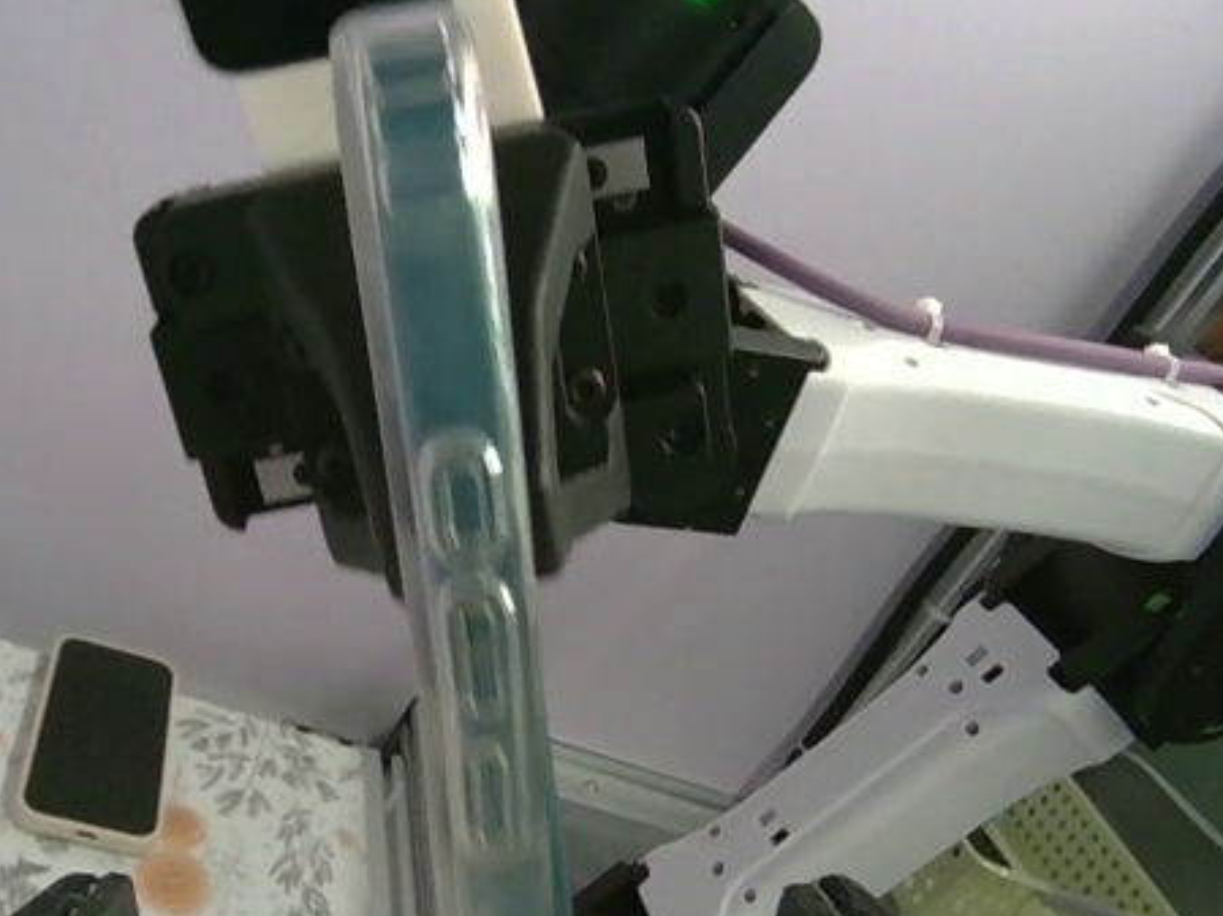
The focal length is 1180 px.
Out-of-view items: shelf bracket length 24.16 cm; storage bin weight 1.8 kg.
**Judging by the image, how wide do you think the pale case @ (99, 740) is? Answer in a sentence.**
In reality, the pale case @ (99, 740) is 8.0cm wide.

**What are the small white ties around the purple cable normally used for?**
Holding cables in place

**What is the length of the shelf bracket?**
24.16 cm

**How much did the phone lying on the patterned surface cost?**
Can't tell from the photo

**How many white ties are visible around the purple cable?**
Two

